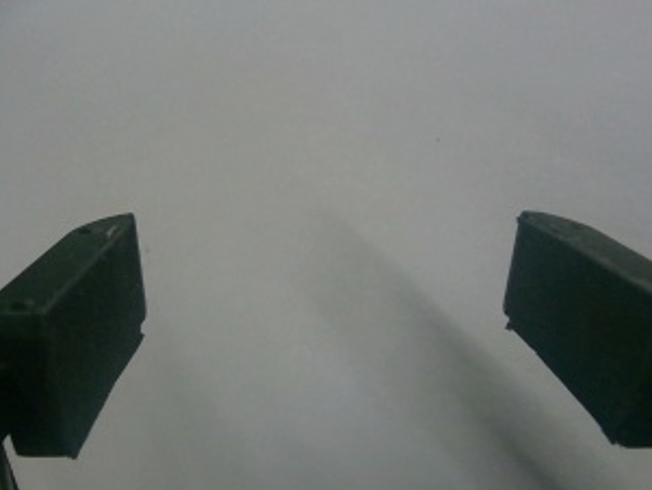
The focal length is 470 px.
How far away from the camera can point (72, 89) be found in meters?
0.252

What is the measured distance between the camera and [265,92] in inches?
8.20

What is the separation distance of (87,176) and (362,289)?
0.480 ft

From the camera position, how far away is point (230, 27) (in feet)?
0.785

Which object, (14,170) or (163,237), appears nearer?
(163,237)

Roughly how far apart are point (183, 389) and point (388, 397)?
67mm

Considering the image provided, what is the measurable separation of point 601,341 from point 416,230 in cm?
8.1

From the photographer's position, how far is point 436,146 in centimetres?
17.0

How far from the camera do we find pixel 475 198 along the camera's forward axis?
6.17 inches

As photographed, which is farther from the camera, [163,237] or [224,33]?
[224,33]

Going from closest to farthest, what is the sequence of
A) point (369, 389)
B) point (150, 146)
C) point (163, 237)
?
point (369, 389)
point (163, 237)
point (150, 146)

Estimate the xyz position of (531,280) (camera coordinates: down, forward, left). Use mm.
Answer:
(7, 95, -40)

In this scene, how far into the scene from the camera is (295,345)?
5.91 inches

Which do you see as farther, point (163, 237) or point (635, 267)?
point (163, 237)

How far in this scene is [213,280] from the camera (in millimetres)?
170

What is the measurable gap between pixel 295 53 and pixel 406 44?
50 millimetres

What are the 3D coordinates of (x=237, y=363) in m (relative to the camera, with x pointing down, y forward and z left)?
(0.039, 0.152, 0.029)

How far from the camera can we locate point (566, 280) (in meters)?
0.086

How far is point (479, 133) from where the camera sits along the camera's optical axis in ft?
0.554

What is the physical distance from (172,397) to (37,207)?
0.126 meters

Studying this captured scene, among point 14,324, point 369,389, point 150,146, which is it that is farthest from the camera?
point 150,146

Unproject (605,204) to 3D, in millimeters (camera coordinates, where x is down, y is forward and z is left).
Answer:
(-12, 147, -83)

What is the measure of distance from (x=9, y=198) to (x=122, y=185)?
6.7 centimetres
